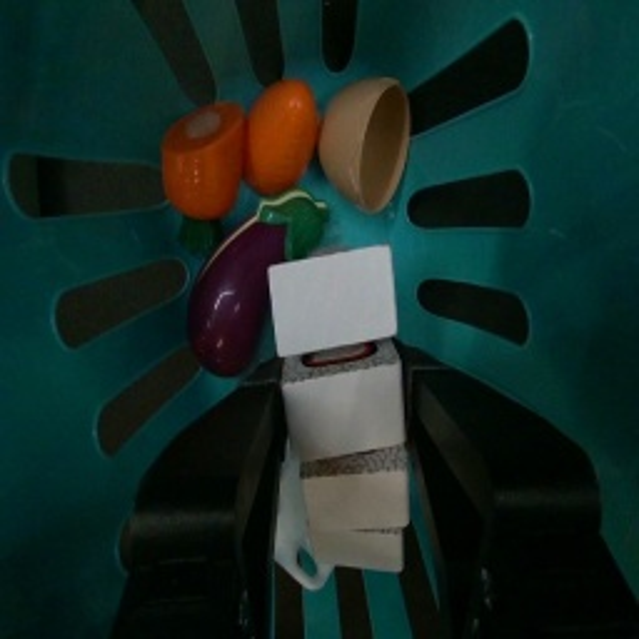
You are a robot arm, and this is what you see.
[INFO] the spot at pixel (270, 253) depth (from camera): 16 cm
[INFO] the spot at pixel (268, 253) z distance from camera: 16 cm
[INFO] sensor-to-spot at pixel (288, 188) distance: 17 cm
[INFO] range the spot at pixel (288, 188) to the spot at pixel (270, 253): 2 cm
